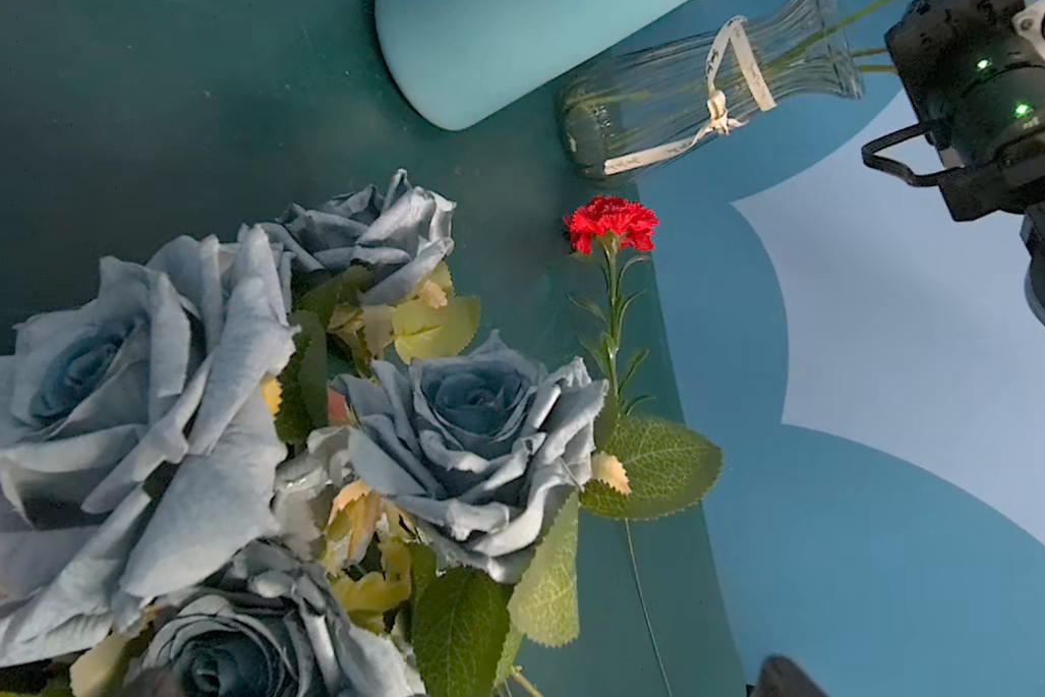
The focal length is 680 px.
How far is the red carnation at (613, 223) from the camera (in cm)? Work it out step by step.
True span ≈ 6.7 cm
Opposite edges: (566, 226), (657, 221)
Apparent span = √((657 − 566)² + (226 − 221)²) = 91 px
Distance = focal length × true span / apparent span = 680 × 6.7 / 91 = 50.1 cm
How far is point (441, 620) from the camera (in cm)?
19.2
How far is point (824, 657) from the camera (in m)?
0.63
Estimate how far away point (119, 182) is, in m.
0.25
